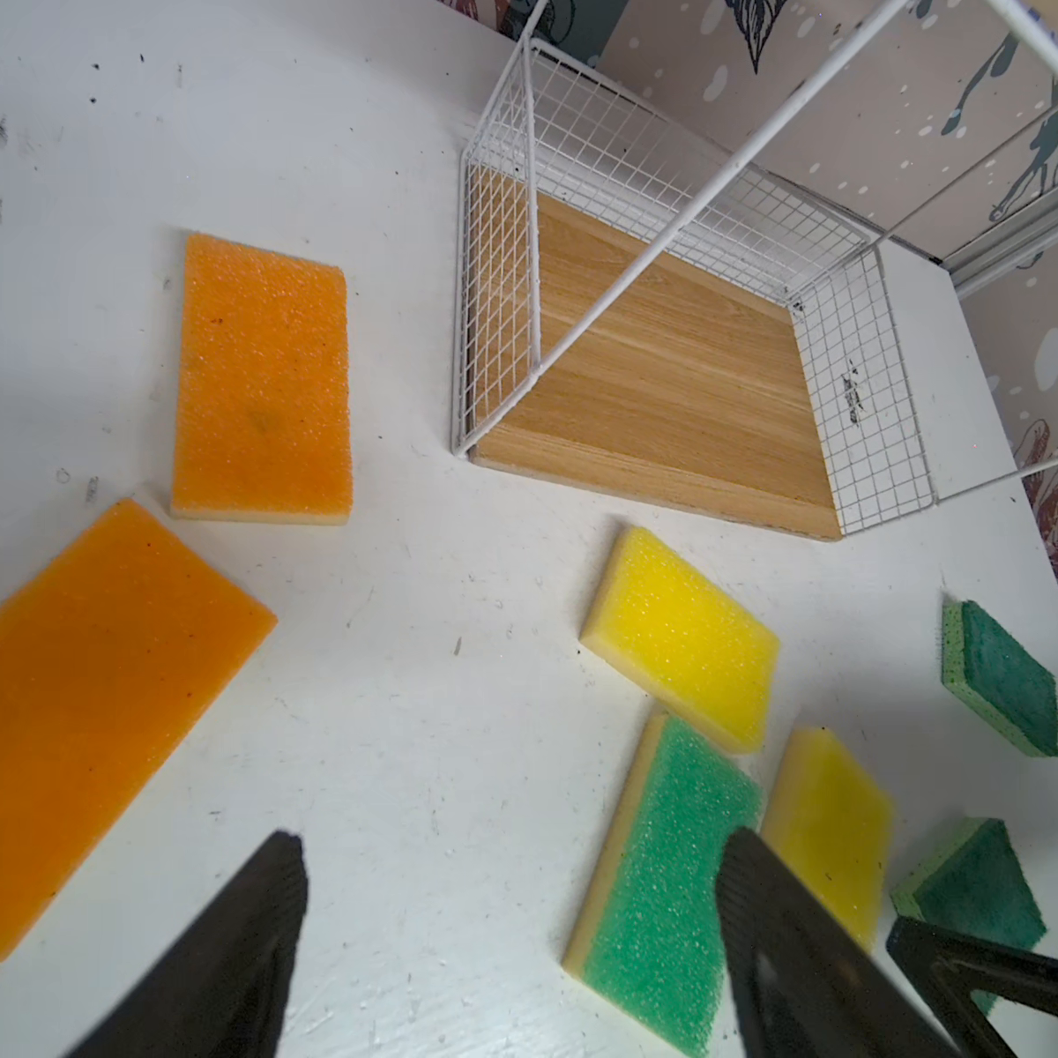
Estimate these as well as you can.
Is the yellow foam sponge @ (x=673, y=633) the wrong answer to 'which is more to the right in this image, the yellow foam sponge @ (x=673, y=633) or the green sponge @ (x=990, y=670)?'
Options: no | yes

yes

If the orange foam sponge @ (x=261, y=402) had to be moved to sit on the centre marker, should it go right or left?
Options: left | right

right

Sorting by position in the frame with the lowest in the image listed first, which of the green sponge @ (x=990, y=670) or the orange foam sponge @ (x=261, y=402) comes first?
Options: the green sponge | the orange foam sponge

the green sponge

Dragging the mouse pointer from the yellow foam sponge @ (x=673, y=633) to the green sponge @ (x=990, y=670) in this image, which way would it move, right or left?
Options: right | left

right

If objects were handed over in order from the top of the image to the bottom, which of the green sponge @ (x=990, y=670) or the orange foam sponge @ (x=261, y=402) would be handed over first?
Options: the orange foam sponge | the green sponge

the orange foam sponge

